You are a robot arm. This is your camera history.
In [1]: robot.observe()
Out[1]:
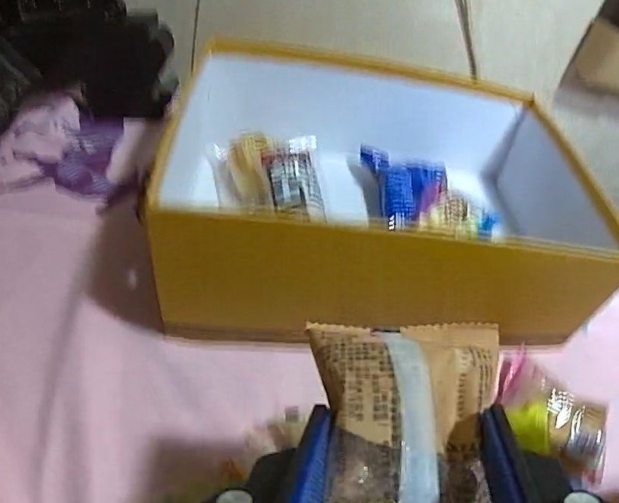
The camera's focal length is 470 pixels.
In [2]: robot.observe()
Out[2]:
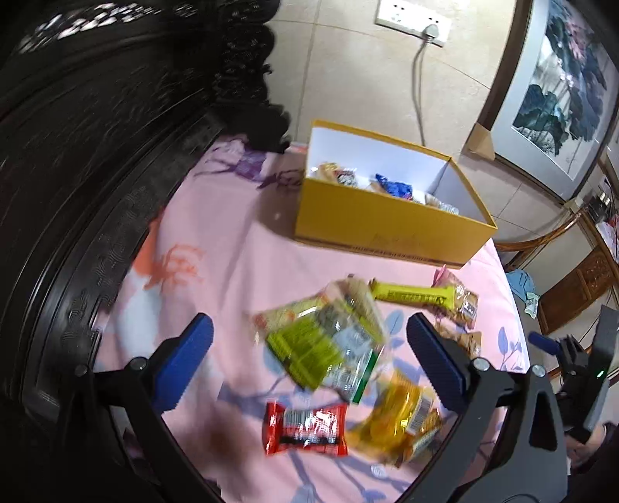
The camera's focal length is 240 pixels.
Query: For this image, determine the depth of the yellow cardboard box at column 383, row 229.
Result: 331 millimetres.
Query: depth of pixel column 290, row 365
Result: 242 millimetres.
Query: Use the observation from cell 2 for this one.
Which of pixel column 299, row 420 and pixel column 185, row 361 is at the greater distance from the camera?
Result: Pixel column 299, row 420.
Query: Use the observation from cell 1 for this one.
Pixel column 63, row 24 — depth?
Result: 395 millimetres.
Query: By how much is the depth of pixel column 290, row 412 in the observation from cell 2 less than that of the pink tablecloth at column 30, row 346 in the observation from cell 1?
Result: 83 millimetres.
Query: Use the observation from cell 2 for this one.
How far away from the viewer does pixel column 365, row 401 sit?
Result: 235 millimetres.
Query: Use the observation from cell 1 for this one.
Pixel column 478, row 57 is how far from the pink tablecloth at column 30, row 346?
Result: 570 millimetres.
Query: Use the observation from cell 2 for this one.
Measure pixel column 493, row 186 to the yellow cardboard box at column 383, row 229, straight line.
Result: 634 millimetres.
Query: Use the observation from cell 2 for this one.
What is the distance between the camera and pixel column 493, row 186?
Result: 624 millimetres.
